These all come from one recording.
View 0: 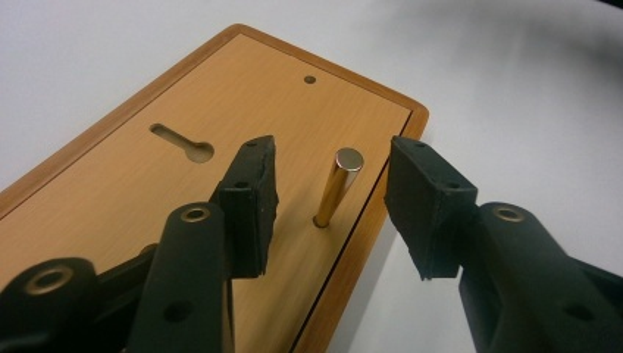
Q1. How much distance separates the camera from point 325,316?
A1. 0.115 m

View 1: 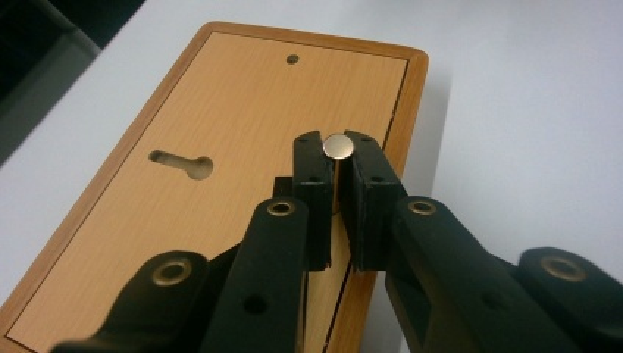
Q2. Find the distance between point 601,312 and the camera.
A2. 0.049 m

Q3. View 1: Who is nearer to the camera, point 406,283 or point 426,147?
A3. Point 406,283

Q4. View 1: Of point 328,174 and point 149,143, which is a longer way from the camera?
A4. Point 149,143

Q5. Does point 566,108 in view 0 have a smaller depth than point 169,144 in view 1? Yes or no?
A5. No

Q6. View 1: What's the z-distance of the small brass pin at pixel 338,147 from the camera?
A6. 0.096 m

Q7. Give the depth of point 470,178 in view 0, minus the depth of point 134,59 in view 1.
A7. -0.164 m

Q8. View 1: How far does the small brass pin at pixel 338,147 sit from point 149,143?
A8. 0.086 m

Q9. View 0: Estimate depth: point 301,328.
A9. 0.112 m

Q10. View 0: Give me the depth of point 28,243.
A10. 0.117 m

